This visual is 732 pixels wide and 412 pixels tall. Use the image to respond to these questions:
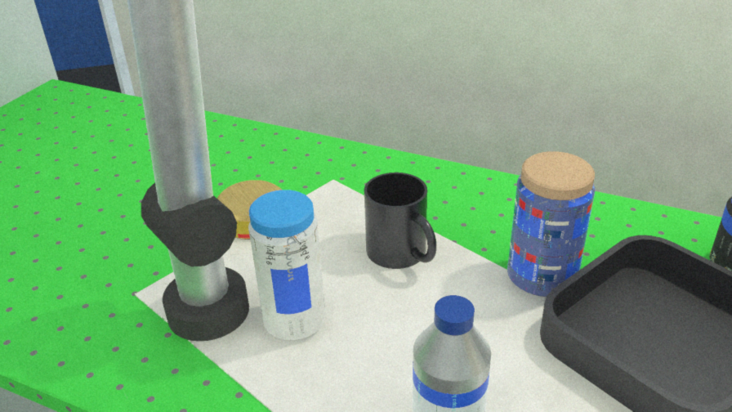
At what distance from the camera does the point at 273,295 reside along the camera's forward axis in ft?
2.20

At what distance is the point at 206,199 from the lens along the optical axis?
64.6 centimetres

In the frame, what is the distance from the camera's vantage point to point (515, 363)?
677 mm

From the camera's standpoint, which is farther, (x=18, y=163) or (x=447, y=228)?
(x=18, y=163)

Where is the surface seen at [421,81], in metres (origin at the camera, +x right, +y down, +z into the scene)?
(0.092, -0.207, 1.169)

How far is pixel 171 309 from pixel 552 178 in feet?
1.30

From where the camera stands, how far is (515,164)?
1180 mm

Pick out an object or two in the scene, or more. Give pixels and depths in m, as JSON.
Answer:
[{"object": "mug", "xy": [398, 224], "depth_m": 0.759}, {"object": "jar", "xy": [550, 221], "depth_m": 0.687}, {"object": "bottle", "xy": [451, 361], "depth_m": 0.528}]

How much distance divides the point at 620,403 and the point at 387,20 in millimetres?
717

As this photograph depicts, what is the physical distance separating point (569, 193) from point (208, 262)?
0.35 m

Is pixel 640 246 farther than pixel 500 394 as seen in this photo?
Yes

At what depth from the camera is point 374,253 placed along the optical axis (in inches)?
31.33

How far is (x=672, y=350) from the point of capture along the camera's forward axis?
680 mm

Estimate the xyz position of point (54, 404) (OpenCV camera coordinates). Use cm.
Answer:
(-29.8, 19.0, 67.4)

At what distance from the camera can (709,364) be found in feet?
2.18

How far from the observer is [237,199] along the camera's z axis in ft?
2.81

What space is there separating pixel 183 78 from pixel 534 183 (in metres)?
0.34

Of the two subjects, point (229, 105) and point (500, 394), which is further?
point (229, 105)
